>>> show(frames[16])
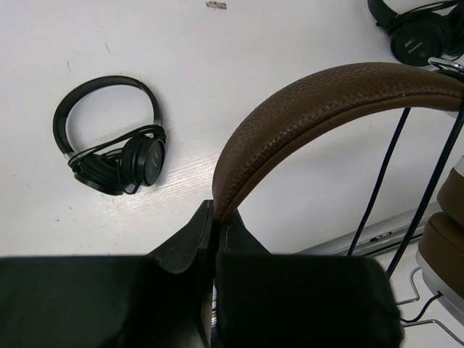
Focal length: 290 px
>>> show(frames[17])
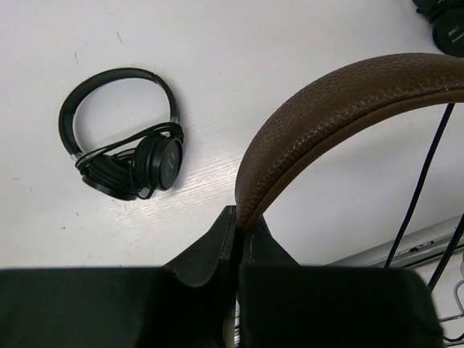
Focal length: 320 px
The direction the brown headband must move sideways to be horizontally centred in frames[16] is left.
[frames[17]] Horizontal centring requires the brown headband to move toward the left.
